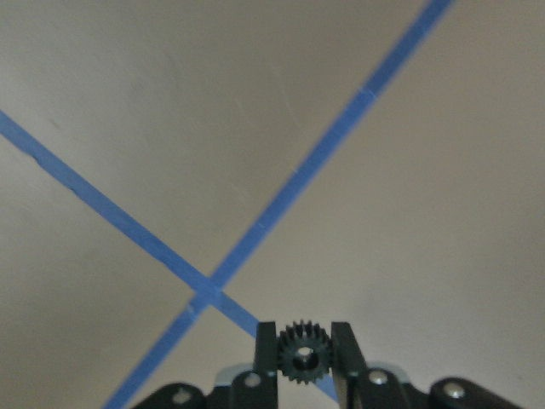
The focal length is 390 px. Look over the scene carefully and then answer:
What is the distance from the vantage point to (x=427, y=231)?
0.214 m

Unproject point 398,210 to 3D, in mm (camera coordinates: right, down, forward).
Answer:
(66, 4, 213)

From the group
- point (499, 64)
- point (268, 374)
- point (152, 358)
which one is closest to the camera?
point (268, 374)

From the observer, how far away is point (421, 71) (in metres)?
0.203

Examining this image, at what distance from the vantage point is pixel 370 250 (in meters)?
0.216

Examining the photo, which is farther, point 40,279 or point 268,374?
point 40,279

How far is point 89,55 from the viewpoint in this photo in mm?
205

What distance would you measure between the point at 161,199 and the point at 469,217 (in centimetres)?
16.7

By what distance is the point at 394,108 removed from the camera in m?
0.206

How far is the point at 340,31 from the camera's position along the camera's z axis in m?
0.201

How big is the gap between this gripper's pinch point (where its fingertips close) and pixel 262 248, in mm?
69

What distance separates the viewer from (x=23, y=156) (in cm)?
21.2

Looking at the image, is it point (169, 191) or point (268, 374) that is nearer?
point (268, 374)

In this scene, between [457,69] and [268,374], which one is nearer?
[268,374]

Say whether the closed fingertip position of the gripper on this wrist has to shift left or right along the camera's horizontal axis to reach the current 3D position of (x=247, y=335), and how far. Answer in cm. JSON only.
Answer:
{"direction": "left", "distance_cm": 2.8}

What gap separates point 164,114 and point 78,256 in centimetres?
9.3

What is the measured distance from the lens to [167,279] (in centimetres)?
22.0

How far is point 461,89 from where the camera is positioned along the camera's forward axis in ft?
0.670

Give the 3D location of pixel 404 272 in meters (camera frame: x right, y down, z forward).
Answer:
(0.070, 0.039, 0.217)

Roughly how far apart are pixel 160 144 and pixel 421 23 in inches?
5.86

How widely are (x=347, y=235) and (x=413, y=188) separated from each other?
4.3 centimetres

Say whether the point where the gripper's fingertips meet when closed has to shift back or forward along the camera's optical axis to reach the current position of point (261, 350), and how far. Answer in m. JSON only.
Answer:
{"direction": "back", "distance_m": 0.025}

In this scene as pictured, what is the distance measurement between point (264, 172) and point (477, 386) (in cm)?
13.8

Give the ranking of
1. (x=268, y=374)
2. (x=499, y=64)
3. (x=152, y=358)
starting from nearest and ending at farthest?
(x=268, y=374) → (x=499, y=64) → (x=152, y=358)

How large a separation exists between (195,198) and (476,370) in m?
0.187

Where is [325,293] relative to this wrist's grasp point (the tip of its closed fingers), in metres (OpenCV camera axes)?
(0.016, -0.009, 0.060)

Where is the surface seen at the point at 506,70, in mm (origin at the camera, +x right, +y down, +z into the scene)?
(118, -68, 203)
